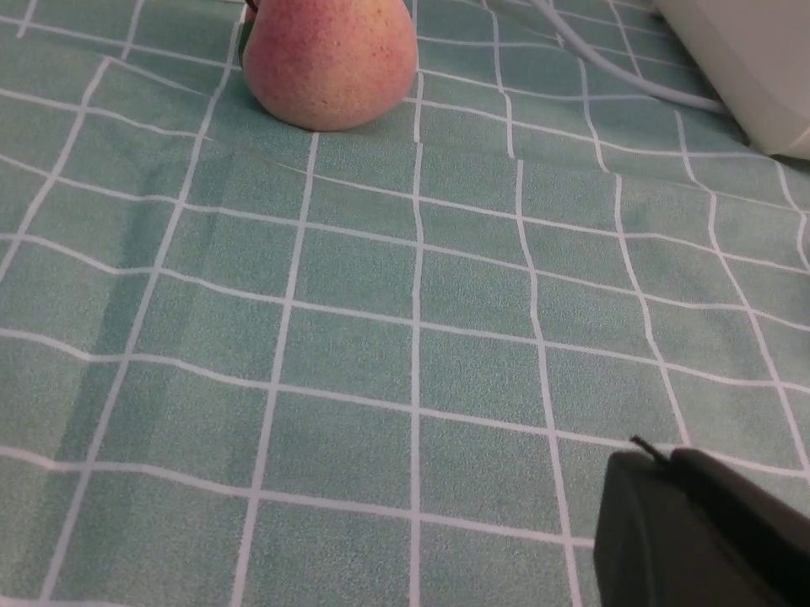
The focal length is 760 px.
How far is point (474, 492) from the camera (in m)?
0.230
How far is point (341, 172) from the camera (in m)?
0.323
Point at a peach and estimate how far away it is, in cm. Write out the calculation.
Position in the image: (329, 61)
Endpoints: (242, 65), (417, 65)
Size in the image = 417 - 242 = 175 px
Real size ≈ 7.5 cm
Depth = focal length · real size / size in the image = 760 · 7.5 / 175 = 32.6 cm
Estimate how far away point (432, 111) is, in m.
0.377
